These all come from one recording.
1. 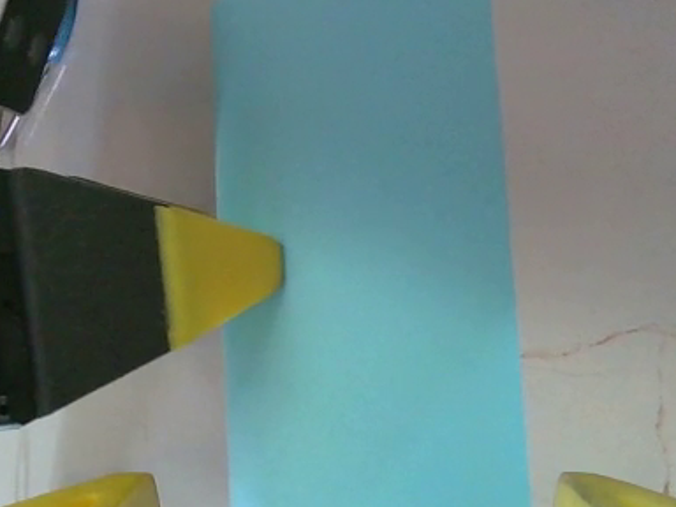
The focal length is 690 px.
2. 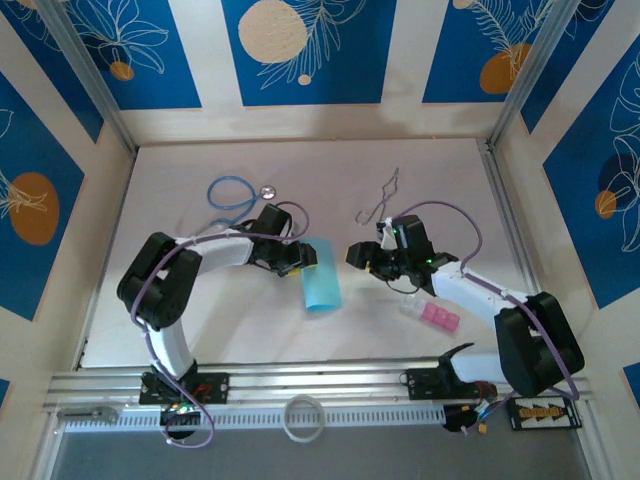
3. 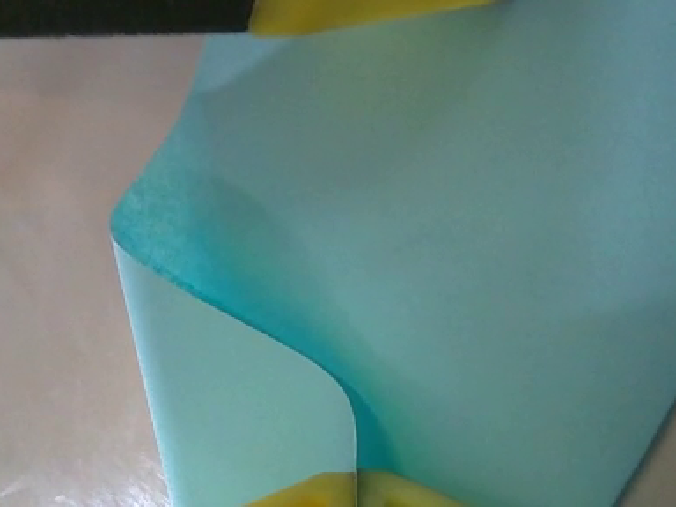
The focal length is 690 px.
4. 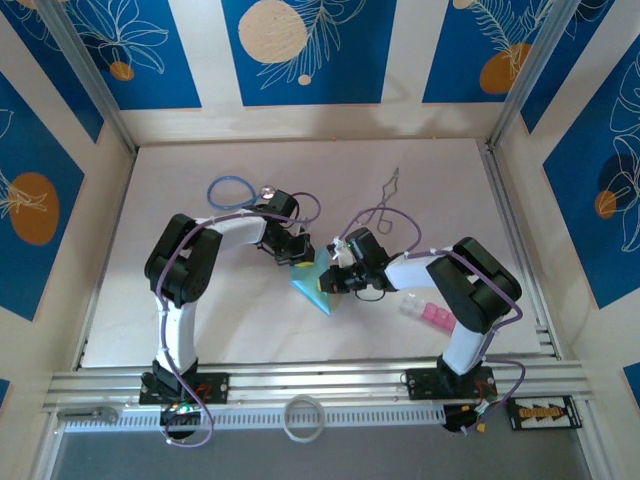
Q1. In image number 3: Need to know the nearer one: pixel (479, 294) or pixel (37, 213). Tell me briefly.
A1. That would be pixel (479, 294).

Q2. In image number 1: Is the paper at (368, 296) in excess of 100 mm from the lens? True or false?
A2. True

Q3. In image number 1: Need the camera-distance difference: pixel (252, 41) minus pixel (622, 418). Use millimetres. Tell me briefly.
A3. Pixel (252, 41) is farther by 64 mm.

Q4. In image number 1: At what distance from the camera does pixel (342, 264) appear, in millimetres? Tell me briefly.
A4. 195 mm.

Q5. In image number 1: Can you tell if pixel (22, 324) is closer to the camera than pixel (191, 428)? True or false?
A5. True

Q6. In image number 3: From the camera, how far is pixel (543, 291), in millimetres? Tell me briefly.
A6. Maybe 81 mm.

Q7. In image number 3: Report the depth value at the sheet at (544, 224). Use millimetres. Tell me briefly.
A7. 81 mm.

